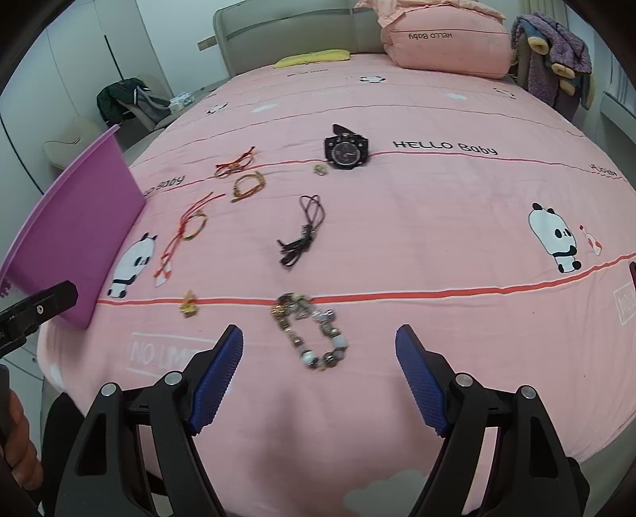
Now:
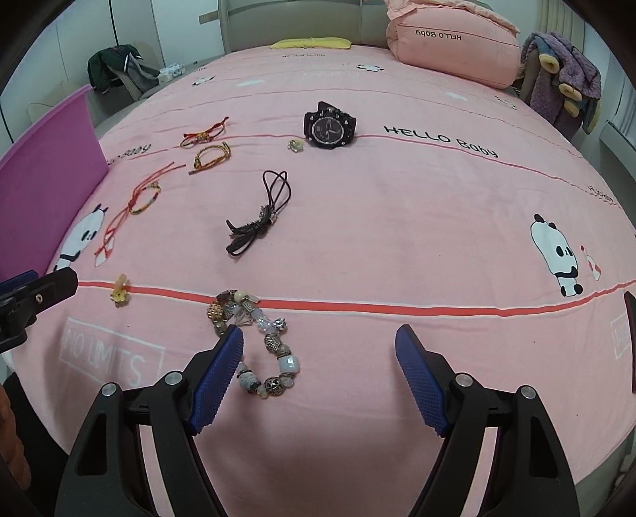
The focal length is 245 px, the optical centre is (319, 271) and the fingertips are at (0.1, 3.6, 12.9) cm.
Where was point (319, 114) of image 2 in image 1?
[336, 140]
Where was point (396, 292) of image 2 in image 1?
[415, 282]
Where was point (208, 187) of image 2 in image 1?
[252, 213]
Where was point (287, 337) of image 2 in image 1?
[337, 323]
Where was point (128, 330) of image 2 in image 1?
[200, 334]
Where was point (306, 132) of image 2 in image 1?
[327, 156]
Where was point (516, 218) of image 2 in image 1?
[516, 209]
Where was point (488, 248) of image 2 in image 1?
[489, 239]
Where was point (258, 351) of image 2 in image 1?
[315, 336]
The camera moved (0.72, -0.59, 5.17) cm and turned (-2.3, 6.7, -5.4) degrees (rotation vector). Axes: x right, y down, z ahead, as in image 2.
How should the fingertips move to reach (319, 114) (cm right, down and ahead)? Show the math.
Same point in image 1: (336, 140)
Lens distortion: too large to triangulate
Estimated depth ≈ 25.1 cm
Right of the camera ≈ 0.0 cm
Down from the camera ≈ -18.8 cm
Offset = (right, down, depth) - fingertips = (0.0, -18.8, 25.1) - (0.1, 3.6, 12.9) = (-0.1, -22.4, 12.2) cm
Would closing now pinch that exact spot? no
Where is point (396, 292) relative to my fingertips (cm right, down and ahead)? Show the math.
Same point in image 1: (415, 282)
Lens distortion: too large to triangulate
Estimated depth ≈ 15.7 cm
Right of the camera ≈ 5.1 cm
Down from the camera ≈ 1.4 cm
Offset = (right, down, depth) - fingertips = (5.1, 1.4, 15.7) - (0.1, 3.6, 12.9) = (5.0, -2.2, 2.8) cm
Would closing now pinch that exact spot? no
